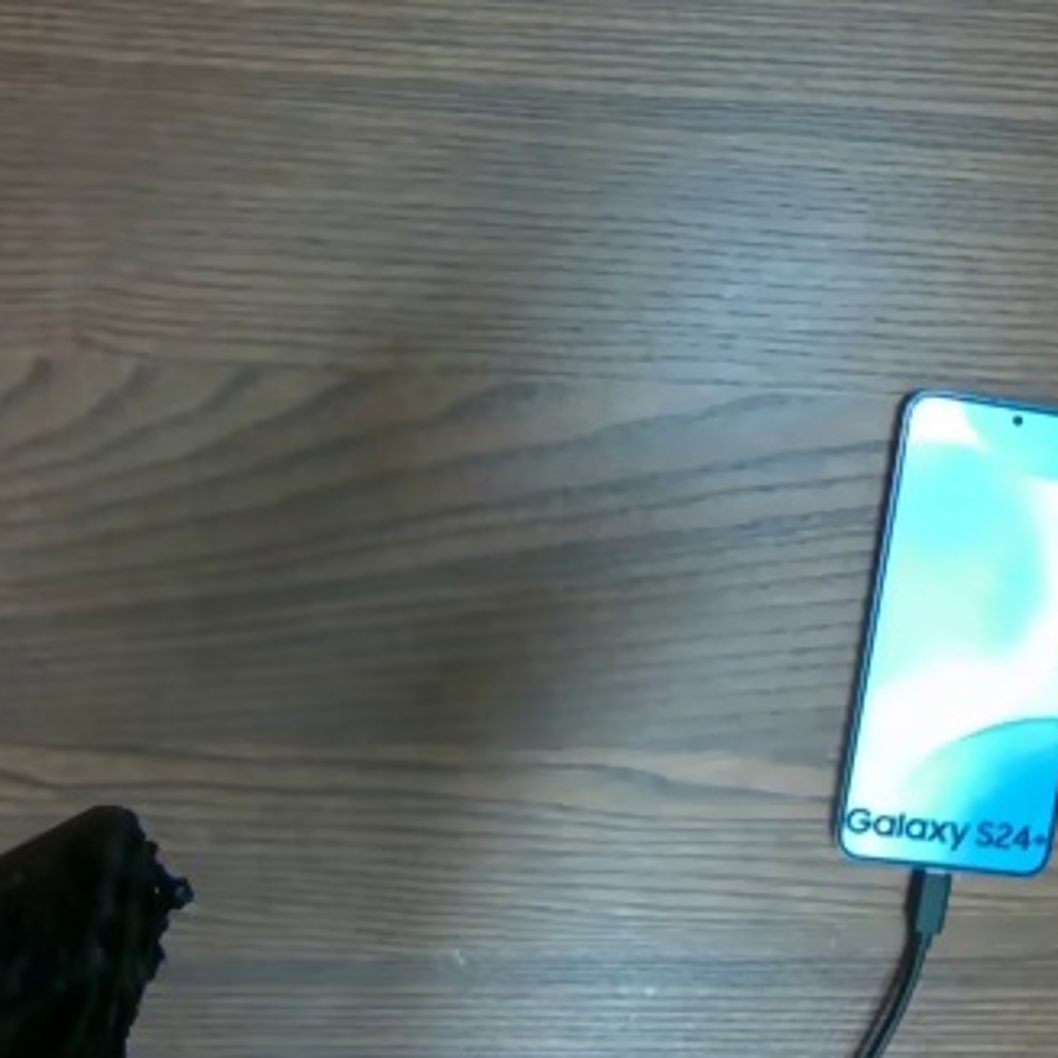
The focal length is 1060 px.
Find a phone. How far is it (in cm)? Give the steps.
Pixel: (1007, 467)
Opposite edges: (940, 869), (1016, 406)
Size in the image = √((1016 - 940)² + (869 - 406)²) = 469 px
Physical size ≈ 15.7 cm
Distance = focal length × physical size / size in the image = 1060 × 15.7 / 469 = 35.5 cm
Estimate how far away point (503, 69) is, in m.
0.32
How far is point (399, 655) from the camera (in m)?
0.34
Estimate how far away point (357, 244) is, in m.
0.33
